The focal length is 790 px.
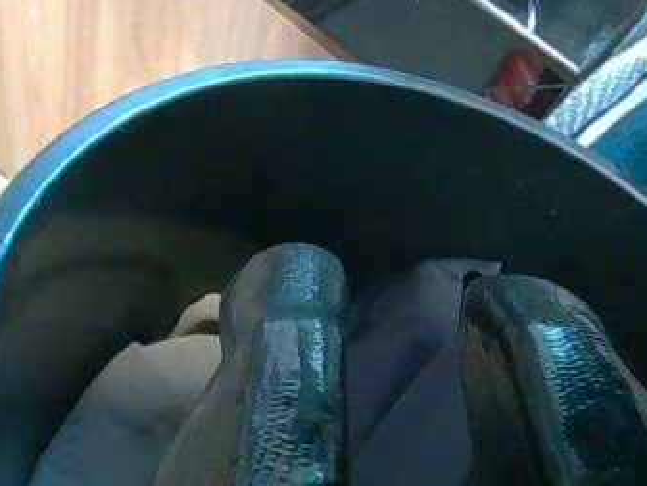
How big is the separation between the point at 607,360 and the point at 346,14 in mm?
489

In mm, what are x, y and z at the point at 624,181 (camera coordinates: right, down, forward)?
(133, -27, 334)

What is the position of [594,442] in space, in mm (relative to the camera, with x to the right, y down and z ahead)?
(22, 17, 64)

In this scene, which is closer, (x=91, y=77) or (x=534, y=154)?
(x=534, y=154)

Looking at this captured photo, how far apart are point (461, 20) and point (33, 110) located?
0.62m

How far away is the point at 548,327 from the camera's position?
0.07 metres

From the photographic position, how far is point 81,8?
749mm

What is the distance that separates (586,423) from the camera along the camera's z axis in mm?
65

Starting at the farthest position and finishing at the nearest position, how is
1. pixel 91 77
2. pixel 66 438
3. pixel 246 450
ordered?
pixel 91 77 > pixel 66 438 > pixel 246 450

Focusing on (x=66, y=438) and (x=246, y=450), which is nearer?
(x=246, y=450)

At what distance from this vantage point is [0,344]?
21.3 centimetres

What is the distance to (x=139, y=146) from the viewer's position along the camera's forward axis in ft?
0.84

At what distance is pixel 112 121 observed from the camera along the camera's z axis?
9.42 inches

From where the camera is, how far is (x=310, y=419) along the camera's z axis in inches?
2.57

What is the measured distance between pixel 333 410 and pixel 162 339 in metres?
0.28

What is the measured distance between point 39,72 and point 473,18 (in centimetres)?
57.2

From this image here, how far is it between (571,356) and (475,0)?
1.360ft

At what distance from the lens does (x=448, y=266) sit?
369mm

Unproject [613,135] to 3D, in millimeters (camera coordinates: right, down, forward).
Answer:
(144, -53, 375)

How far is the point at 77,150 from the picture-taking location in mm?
228

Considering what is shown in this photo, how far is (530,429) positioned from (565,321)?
0.01 metres

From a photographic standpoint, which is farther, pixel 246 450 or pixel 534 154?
pixel 534 154

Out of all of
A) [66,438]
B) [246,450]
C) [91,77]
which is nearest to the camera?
[246,450]
